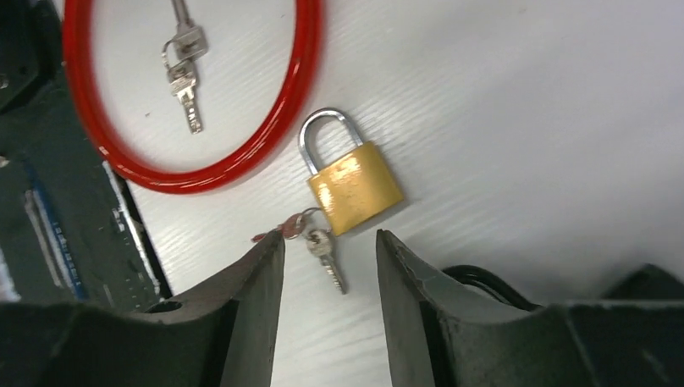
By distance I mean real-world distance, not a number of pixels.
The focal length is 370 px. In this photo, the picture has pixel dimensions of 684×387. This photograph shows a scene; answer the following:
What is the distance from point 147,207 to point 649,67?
0.831 feet

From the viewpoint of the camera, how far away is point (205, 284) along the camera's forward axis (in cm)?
9.0

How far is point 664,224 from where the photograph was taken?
0.14 metres

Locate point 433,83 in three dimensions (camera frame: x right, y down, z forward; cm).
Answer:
(4.1, -5.0, 16.6)

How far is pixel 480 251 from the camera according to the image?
0.16 metres

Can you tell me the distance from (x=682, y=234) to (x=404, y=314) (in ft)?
0.40

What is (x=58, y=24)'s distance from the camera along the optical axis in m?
0.24

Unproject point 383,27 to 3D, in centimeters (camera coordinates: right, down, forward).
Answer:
(1.9, -7.8, 17.3)

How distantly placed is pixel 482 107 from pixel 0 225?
32.2cm

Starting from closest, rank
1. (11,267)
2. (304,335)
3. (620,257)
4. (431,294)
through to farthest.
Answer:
1. (431,294)
2. (620,257)
3. (304,335)
4. (11,267)

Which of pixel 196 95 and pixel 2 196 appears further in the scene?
pixel 2 196

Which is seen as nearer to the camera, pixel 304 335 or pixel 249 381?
pixel 249 381

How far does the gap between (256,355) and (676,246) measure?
0.16 meters

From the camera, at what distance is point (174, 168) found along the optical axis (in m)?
0.21

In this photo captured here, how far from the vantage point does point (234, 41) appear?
19.7 centimetres

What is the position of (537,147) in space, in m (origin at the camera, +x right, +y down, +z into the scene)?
(0.082, -0.019, 0.154)

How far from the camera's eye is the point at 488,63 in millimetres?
159

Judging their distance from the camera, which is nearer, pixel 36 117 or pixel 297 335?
pixel 297 335

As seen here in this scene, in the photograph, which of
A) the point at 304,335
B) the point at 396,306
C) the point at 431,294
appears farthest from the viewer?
the point at 304,335

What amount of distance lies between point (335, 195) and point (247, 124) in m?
0.07

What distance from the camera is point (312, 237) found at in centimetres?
18.2

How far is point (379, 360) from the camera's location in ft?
0.57

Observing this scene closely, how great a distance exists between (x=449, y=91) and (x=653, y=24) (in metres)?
0.08
